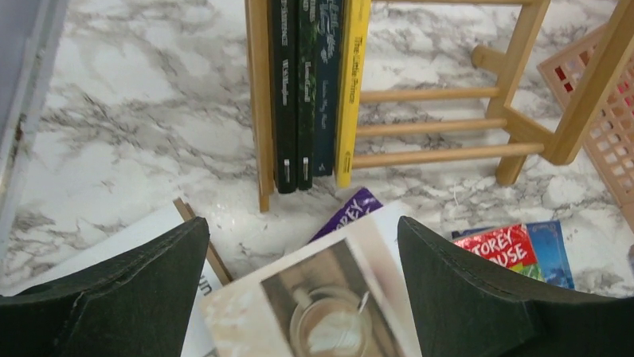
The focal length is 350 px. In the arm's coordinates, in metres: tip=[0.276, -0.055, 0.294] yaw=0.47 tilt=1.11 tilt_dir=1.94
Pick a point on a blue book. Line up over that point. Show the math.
Blue book: at (546, 235)
Where the gripper would land: (264, 247)
Gap right in the image ≈ 0.373 m
Gap up in the image ≈ 0.015 m
Image right, in the arm's axes = (cos(yaw), sin(yaw)) = (cos(0.47), sin(0.47)) = (0.892, 0.453)
Image up, in the arm's axes = (-sin(yaw), cos(yaw)) = (-0.453, 0.892)
Move = gap right · image right + gap up · image up = 0.373 · (0.892, 0.453) + 0.015 · (-0.453, 0.892) = (0.326, 0.182) m
New position = tip + move = (0.276, -0.055) + (0.326, 0.182) = (0.602, 0.127) m
Length of the move = √(0.326² + 0.182²) = 0.373 m
Lined up before moving (within 0.02 m)? 0.373 ≥ 0.02, so no
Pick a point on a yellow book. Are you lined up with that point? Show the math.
Yellow book: at (356, 44)
Where the gripper would land: (264, 247)
Gap right in the image ≈ 0.048 m
Gap up in the image ≈ 0.134 m
Image right, in the arm's axes = (cos(yaw), sin(yaw)) = (cos(0.47), sin(0.47)) = (0.892, 0.453)
Image up, in the arm's axes = (-sin(yaw), cos(yaw)) = (-0.453, 0.892)
Move = gap right · image right + gap up · image up = 0.048 · (0.892, 0.453) + 0.134 · (-0.453, 0.892) = (-0.018, 0.141) m
New position = tip + move = (0.276, -0.055) + (-0.018, 0.141) = (0.258, 0.086) m
Length of the move = √((-0.018)² + 0.141²) = 0.142 m
Lined up (within 0.02 m)? 0.142 ≥ 0.02, so no
